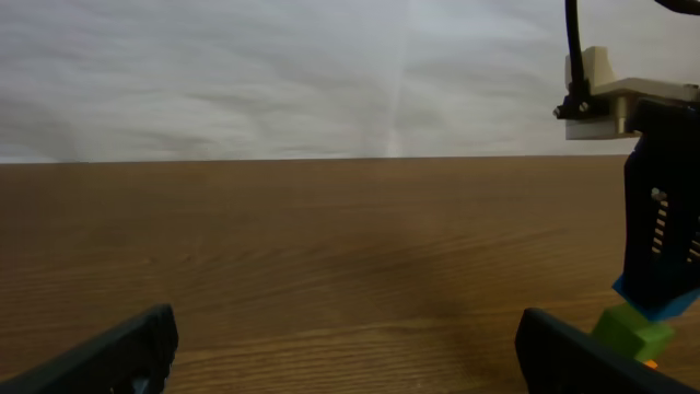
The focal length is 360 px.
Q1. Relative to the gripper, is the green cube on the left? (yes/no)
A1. no

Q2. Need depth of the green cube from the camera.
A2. roughly 21.8 centimetres

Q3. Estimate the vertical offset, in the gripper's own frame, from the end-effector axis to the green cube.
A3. down by 10.0 centimetres

